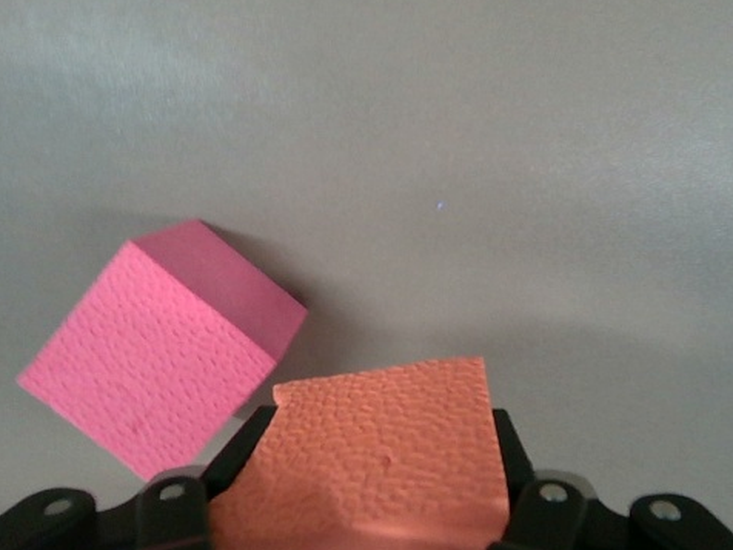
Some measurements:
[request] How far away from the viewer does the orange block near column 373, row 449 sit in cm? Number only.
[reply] 12.0
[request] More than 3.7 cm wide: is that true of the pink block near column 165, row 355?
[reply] yep
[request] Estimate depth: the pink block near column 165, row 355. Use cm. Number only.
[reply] 18.7
